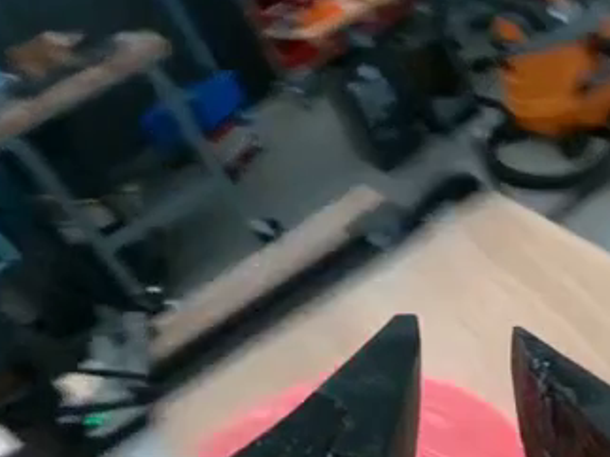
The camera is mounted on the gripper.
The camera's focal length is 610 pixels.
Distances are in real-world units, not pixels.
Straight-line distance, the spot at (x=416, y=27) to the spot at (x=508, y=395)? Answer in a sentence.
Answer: The distance is about 111.2in.
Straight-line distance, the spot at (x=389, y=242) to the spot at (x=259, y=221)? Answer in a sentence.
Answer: The distance is about 91.4in.
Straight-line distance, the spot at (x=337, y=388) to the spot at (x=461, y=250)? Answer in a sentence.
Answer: The distance is about 8.3in.
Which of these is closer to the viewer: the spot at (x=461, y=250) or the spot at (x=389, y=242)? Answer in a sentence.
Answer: The spot at (x=461, y=250) is in front.
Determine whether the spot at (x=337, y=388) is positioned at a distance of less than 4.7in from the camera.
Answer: Yes
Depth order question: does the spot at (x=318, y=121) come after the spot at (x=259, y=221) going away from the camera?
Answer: Yes
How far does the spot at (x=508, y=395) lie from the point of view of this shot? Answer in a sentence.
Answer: I'd say 7.6in.
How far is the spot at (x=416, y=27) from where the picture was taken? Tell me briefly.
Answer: Roughly 110.2in.
